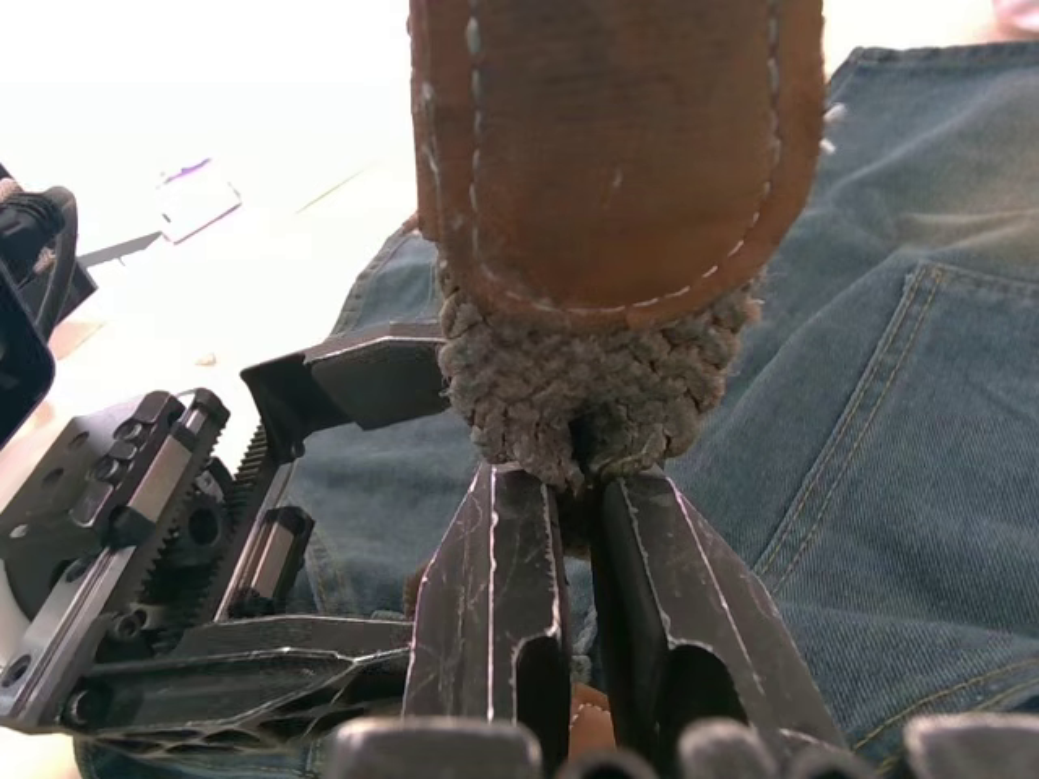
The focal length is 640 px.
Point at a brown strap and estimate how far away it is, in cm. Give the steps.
Location: (619, 150)
Edges: (418, 165), (814, 165)
Size in pixels = 814 - 418 = 396 px
Physical size: about 3.9 cm
Distance from the camera = focal length * physical size / size in pixels = 640 * 3.9 / 396 = 6.3 cm
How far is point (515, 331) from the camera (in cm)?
6.9
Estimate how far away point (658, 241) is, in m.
0.063
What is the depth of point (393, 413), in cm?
16.5
